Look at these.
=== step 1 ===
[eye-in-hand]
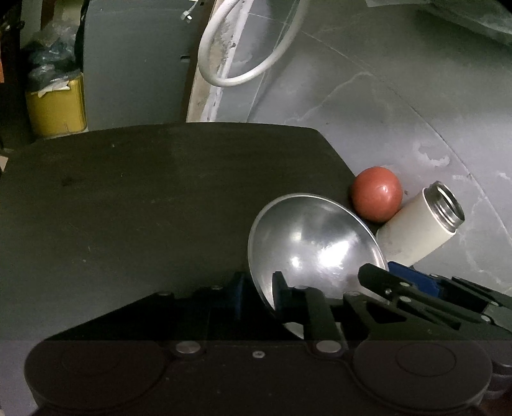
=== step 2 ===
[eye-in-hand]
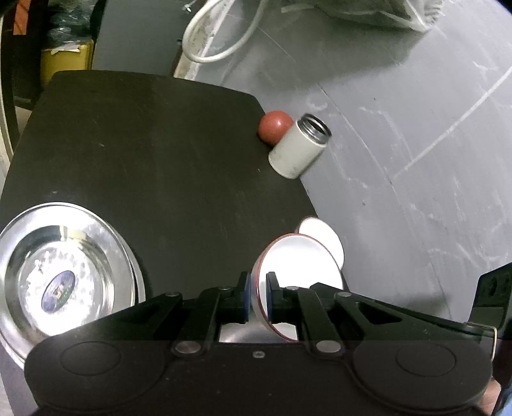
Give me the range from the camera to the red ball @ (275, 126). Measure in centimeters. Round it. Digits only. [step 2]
41
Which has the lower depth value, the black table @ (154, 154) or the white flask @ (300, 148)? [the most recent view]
black table
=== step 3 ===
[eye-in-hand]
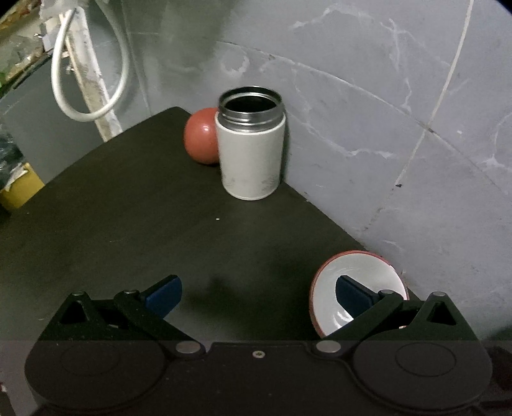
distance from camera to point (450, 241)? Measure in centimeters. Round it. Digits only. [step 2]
23
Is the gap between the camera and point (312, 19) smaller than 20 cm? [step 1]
No
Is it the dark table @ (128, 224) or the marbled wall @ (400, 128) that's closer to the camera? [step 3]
marbled wall
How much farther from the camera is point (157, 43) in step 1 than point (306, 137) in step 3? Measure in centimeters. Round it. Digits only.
37
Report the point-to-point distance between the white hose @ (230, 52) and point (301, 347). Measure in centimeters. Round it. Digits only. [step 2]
71
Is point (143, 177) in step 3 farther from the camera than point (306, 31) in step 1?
No
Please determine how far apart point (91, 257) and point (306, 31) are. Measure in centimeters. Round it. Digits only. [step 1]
50
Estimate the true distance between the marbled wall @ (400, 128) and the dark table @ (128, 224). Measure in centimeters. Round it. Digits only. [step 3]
27
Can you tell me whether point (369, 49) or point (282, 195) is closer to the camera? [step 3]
point (369, 49)
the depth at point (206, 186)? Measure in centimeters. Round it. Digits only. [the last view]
27
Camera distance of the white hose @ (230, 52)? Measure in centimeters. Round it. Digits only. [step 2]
54
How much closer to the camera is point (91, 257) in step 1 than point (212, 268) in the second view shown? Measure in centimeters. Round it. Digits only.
11
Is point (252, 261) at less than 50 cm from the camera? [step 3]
Yes
